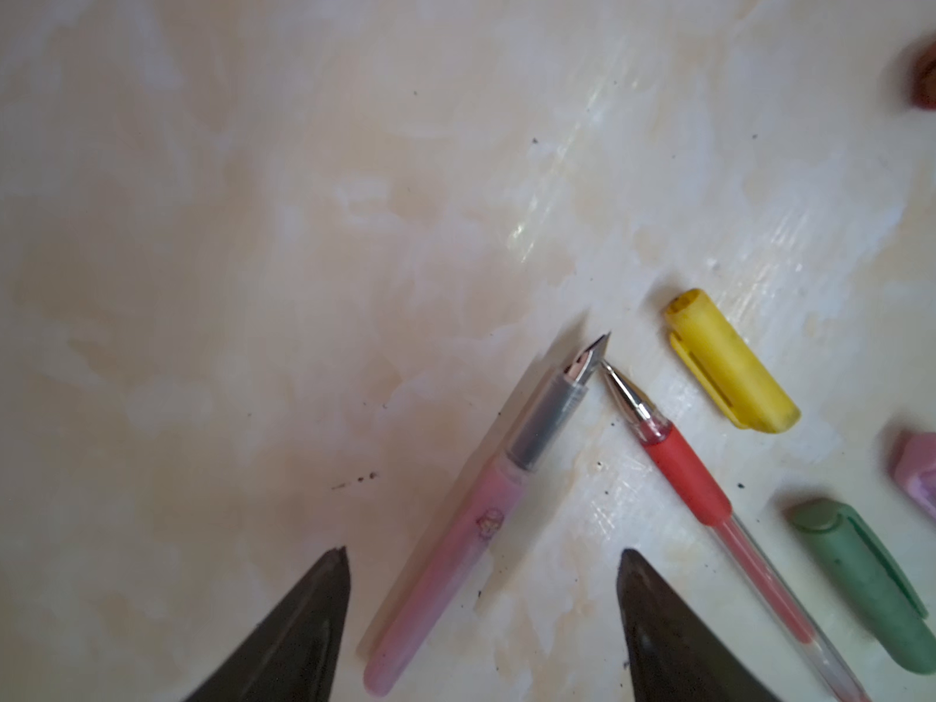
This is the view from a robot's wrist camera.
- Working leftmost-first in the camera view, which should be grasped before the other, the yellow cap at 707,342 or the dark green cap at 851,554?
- the yellow cap
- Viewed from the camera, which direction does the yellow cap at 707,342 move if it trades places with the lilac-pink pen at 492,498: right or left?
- left
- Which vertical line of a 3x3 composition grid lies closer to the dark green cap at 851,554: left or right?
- right
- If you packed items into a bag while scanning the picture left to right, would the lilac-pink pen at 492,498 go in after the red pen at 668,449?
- no
